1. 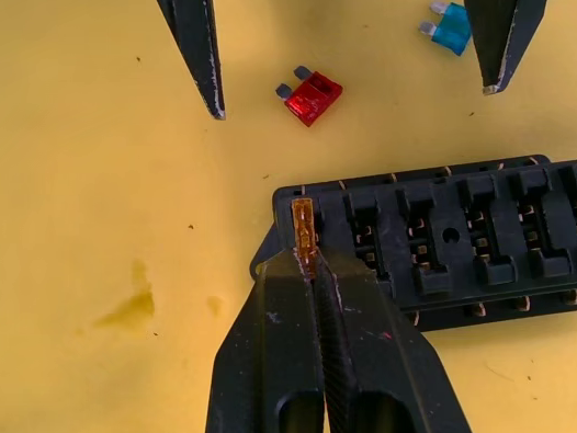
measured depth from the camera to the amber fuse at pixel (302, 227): 113 mm
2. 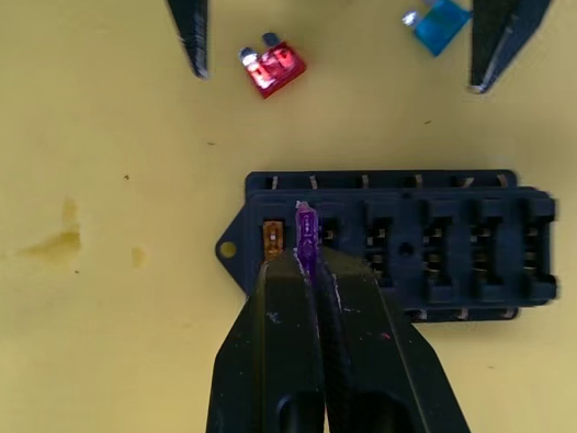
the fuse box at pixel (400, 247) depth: 132 mm
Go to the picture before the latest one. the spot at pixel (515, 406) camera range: 144 mm
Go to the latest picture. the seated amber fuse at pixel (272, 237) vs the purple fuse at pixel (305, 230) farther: the seated amber fuse
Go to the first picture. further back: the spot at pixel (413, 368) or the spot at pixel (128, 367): the spot at pixel (128, 367)
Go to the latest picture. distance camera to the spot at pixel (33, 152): 142 mm
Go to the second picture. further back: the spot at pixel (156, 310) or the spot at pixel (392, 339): the spot at pixel (156, 310)
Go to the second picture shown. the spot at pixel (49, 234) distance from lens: 143 mm
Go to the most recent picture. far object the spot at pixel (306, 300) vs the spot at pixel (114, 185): the spot at pixel (114, 185)
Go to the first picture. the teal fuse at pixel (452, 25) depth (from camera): 166 mm
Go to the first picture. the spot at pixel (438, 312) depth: 141 mm
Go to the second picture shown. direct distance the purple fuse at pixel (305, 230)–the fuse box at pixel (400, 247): 45 mm
